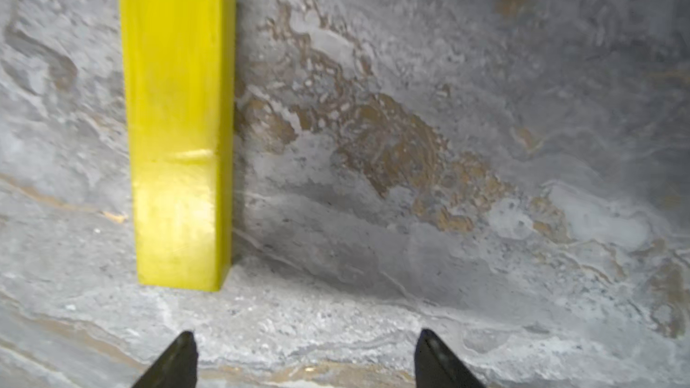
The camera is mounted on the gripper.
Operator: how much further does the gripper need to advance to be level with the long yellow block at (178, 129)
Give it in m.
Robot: About 0.026 m.
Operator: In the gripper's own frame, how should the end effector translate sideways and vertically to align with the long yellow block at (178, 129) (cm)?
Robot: Go 4.0 cm left and 5.6 cm up.
